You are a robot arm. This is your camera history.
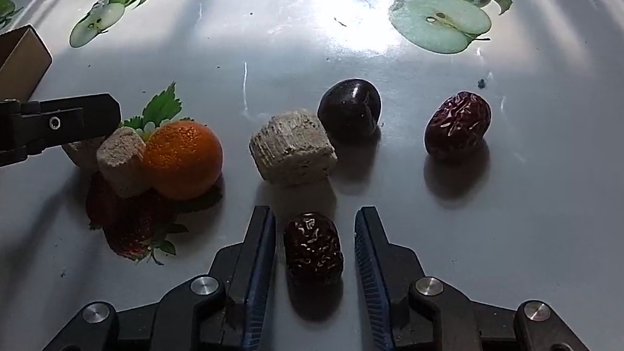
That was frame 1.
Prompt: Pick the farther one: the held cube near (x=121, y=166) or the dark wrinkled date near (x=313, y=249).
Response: the held cube

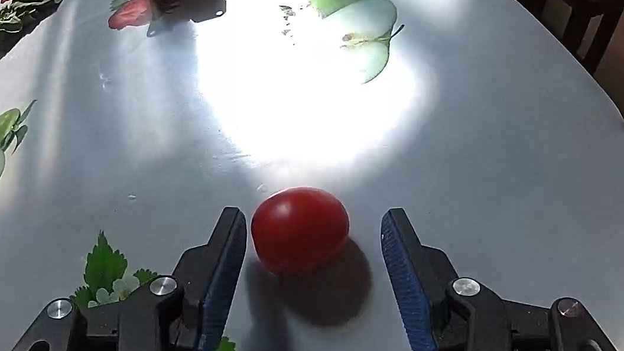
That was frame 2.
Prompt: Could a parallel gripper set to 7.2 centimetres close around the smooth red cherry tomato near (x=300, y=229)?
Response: yes

